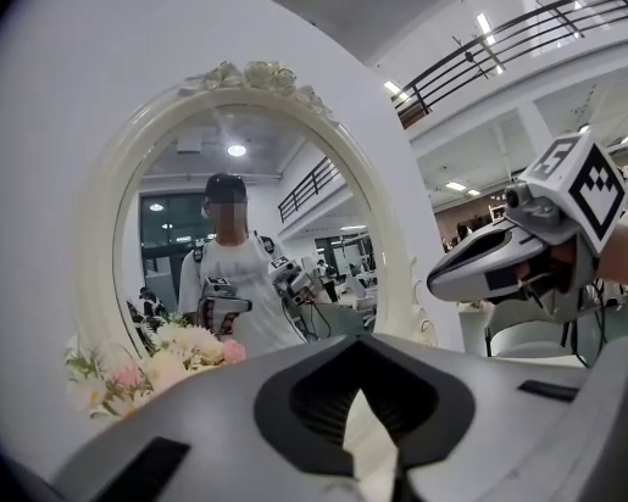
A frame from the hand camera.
pixel (427,150) range from camera: 1.91 meters.
pixel (459,94) z-depth: 1.28 meters.
nearer item, pixel (362,113) vs pixel (467,221): Pixel (362,113).
pixel (465,265) depth: 0.12 meters.
depth to pixel (361,91): 0.47 meters.
measured depth of pixel (412,134): 1.94 meters.
